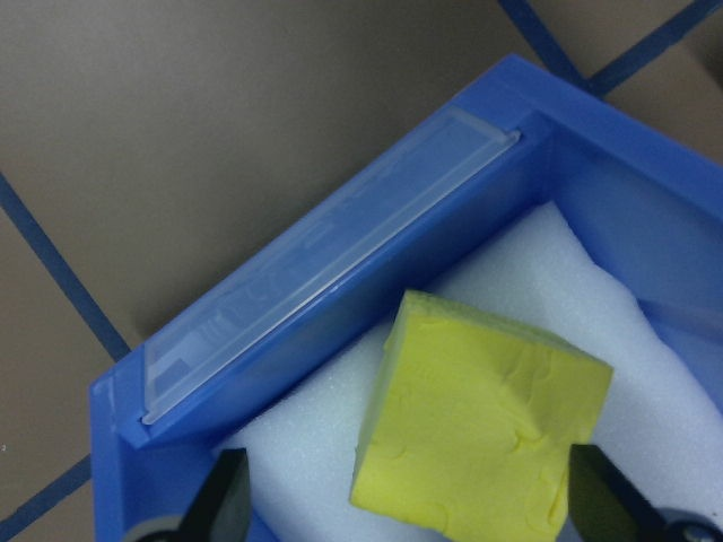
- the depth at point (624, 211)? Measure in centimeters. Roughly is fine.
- Seen from the camera, point (624, 211) lies at a depth of 16 cm.
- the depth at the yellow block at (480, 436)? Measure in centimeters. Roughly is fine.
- Seen from the camera, the yellow block at (480, 436) lies at a depth of 15 cm.
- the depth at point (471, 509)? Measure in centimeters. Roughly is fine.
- Seen from the camera, point (471, 509) lies at a depth of 15 cm.
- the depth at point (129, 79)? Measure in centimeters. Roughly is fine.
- Seen from the camera, point (129, 79) lies at a depth of 24 cm.
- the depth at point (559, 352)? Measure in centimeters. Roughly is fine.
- Seen from the camera, point (559, 352) lies at a depth of 14 cm.
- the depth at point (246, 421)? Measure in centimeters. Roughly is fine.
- Seen from the camera, point (246, 421) lies at a depth of 21 cm.
